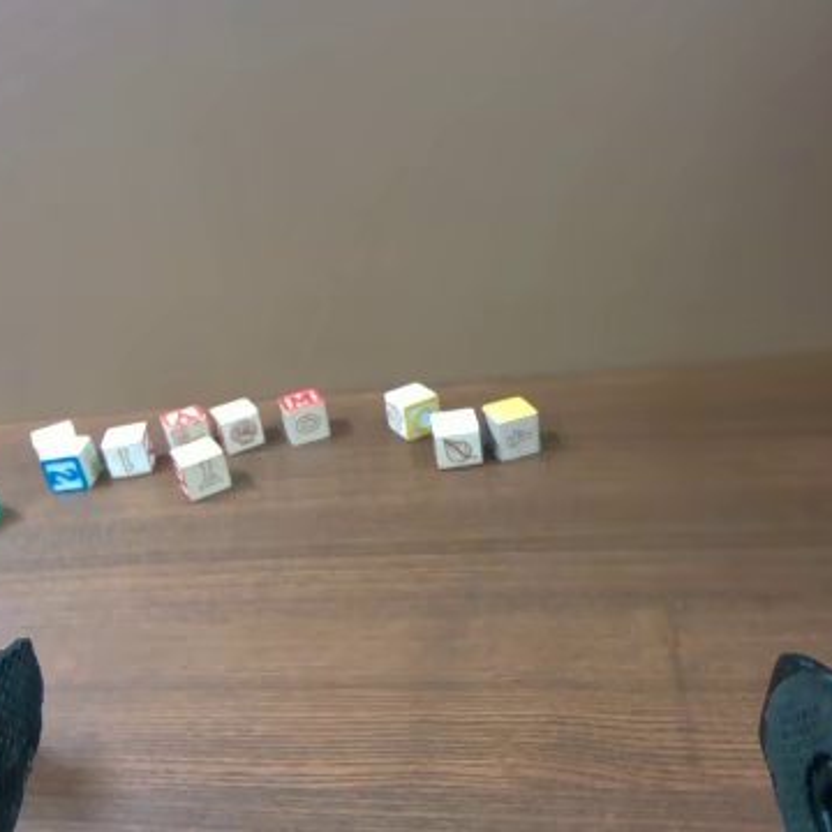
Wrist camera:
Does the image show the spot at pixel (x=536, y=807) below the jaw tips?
yes

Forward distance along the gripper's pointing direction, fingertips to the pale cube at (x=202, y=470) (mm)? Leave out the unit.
376

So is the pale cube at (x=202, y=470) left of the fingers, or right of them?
left

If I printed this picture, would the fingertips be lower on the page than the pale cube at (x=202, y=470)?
yes

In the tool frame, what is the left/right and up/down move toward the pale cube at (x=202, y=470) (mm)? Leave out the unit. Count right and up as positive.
(-139, -176)

